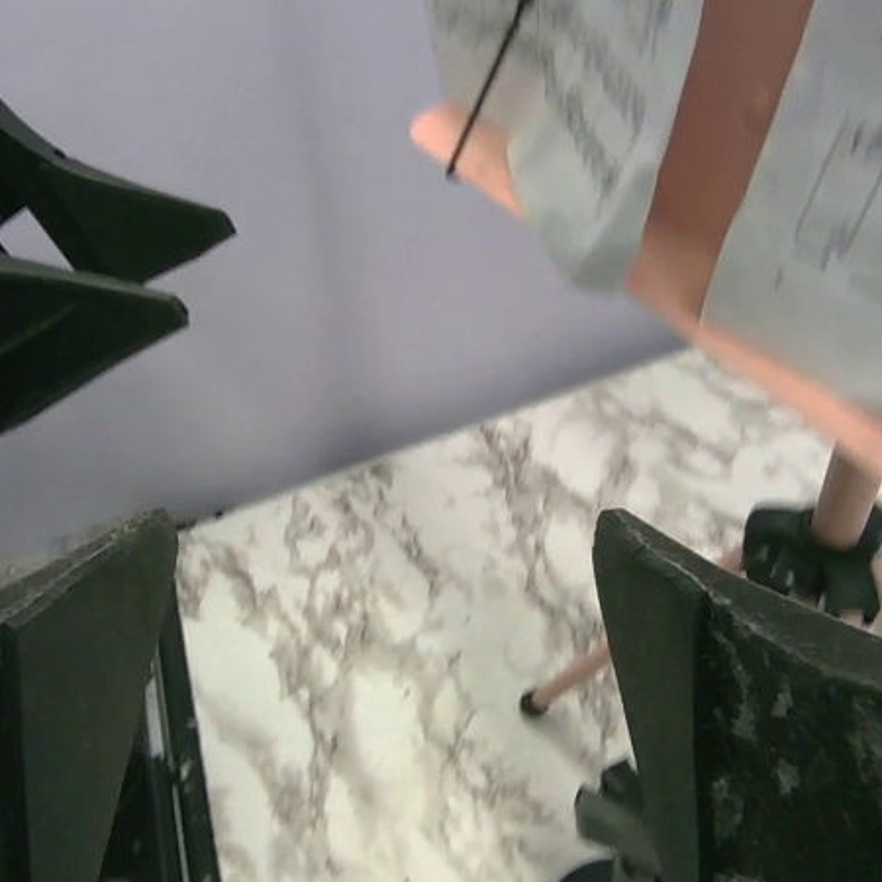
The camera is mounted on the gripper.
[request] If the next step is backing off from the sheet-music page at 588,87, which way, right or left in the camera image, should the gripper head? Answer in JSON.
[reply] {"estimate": "left"}
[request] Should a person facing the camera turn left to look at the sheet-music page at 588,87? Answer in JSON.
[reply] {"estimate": "yes"}
